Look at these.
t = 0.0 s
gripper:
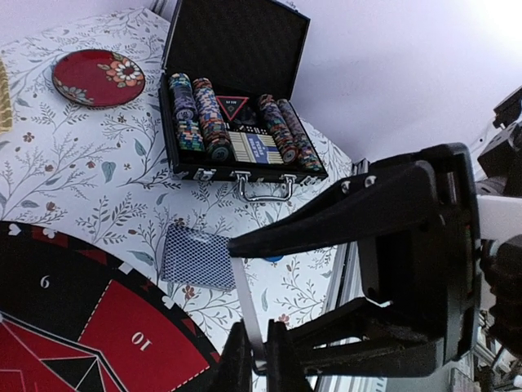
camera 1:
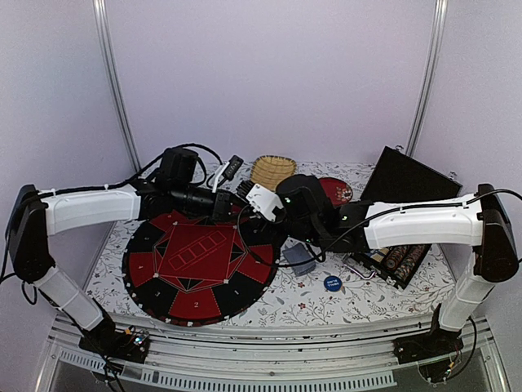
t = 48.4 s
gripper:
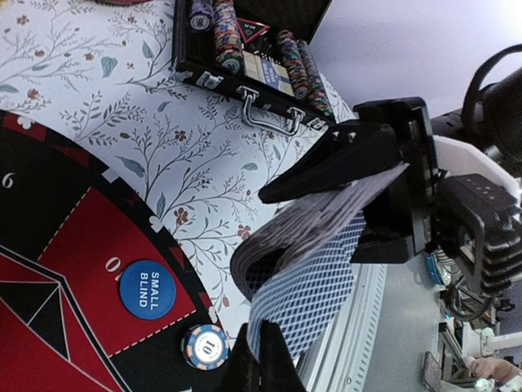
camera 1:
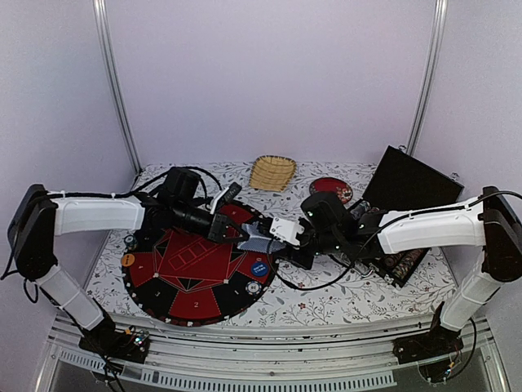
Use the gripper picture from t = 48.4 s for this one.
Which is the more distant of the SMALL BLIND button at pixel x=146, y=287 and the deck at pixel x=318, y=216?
The SMALL BLIND button.

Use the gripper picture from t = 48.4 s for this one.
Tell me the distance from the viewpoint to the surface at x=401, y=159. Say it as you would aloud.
One hundred thirty-three millimetres.

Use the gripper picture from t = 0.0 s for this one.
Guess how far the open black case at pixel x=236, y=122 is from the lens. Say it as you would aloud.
Four hundred eighty-seven millimetres.

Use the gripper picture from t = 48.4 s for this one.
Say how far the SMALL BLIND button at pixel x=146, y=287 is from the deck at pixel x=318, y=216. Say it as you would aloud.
One hundred fifty-six millimetres.

